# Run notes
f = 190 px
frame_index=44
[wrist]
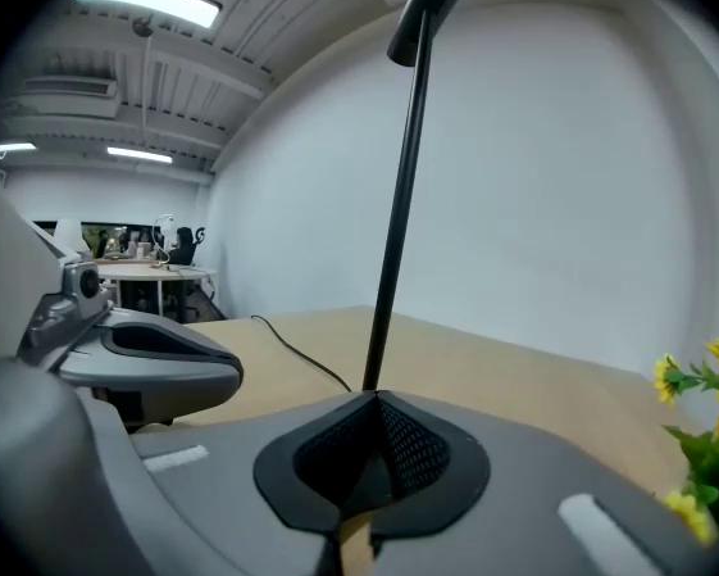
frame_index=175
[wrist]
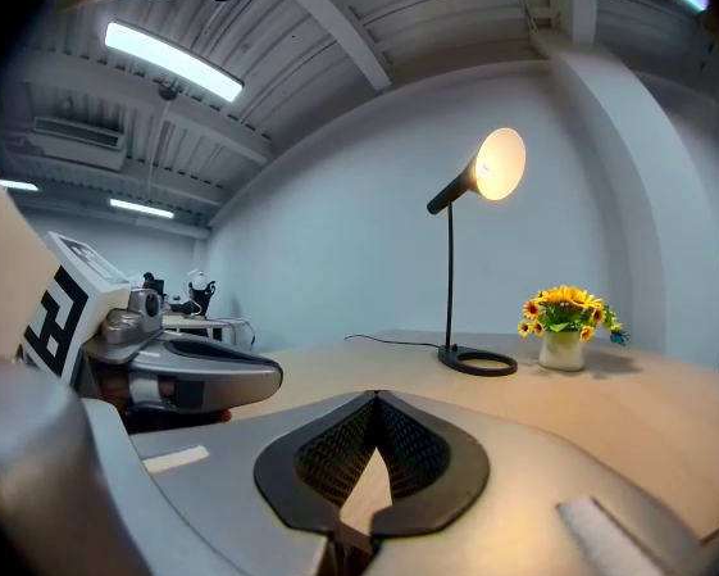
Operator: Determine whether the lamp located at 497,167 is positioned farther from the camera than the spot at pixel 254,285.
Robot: No.
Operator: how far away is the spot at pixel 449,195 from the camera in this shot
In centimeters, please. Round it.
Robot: 46
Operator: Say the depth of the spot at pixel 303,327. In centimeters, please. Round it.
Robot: 161
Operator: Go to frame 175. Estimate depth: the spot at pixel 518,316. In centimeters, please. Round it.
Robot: 73
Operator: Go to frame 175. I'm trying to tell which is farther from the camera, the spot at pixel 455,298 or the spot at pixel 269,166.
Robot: spot at pixel 269,166
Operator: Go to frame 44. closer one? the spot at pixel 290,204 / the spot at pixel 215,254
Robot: spot at pixel 290,204
